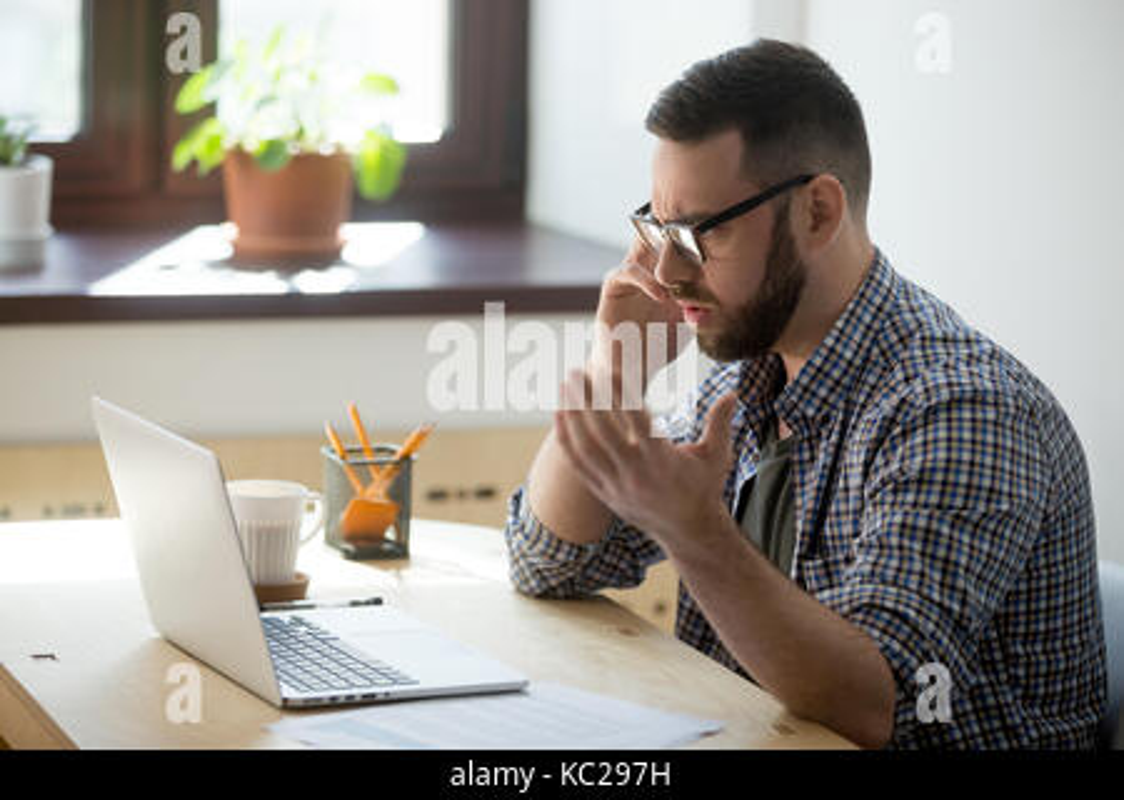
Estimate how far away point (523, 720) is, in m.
2.064
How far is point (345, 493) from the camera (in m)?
2.527
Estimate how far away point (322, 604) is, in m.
2.331
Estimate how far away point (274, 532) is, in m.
2.372
